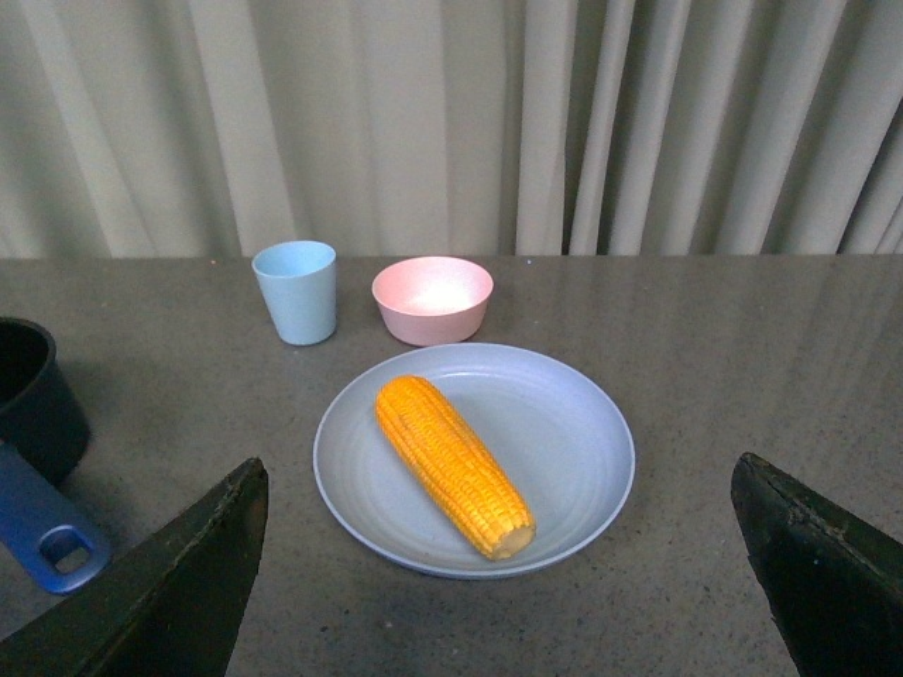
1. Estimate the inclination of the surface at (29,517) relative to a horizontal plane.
2 degrees
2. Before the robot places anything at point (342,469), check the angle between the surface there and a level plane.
34 degrees
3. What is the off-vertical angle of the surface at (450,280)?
28 degrees
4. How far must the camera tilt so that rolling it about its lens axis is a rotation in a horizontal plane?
57 degrees
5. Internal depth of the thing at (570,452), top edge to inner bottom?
2.4 centimetres
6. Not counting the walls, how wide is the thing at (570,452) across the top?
20.5 centimetres
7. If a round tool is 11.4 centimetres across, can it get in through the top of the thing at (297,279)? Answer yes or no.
no
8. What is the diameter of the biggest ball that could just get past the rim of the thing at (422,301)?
10.6 centimetres
